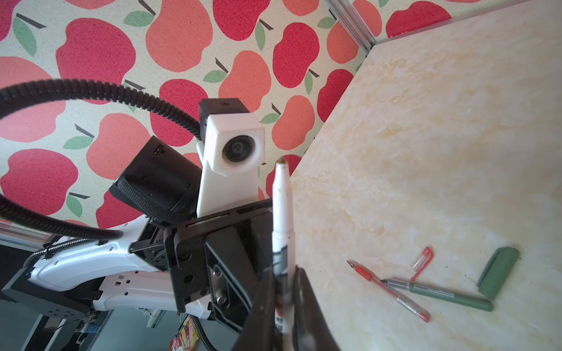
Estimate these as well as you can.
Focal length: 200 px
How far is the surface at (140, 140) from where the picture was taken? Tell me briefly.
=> From the viewpoint of this photo, the surface at (140, 140) is 560 mm away.
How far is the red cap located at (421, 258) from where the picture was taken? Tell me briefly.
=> From the viewpoint of this photo, the red cap located at (421, 258) is 282 mm away.
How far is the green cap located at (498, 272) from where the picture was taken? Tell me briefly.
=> From the viewpoint of this photo, the green cap located at (498, 272) is 214 mm away.
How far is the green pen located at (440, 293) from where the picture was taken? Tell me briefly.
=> From the viewpoint of this photo, the green pen located at (440, 293) is 243 mm away.
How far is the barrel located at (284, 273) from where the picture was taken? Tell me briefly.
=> From the viewpoint of this photo, the barrel located at (284, 273) is 82 mm away.
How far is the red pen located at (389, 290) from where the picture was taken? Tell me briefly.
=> From the viewpoint of this photo, the red pen located at (389, 290) is 293 mm away.
